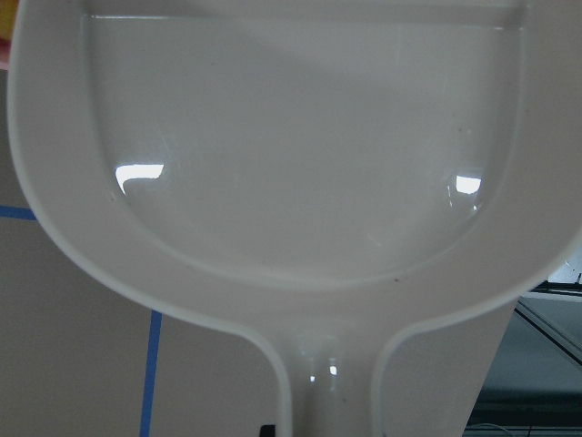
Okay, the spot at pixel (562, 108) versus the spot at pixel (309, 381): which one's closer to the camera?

the spot at pixel (309, 381)

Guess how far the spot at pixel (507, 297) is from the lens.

Somewhere near 5.5 in.

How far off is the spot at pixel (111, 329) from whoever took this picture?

The depth is 16.2 in.

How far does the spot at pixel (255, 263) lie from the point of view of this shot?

About 7.6 in.

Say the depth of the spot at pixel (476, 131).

About 7.8 in from the camera.

